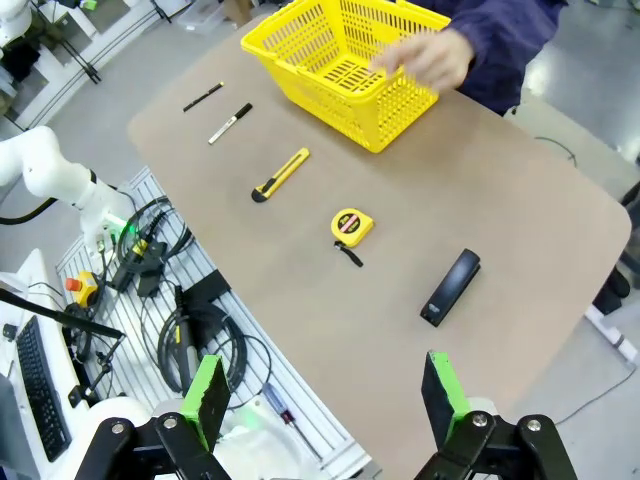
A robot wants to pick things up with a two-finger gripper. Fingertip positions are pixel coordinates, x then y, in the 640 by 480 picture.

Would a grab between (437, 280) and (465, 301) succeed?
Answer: Yes

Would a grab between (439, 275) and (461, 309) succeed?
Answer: Yes

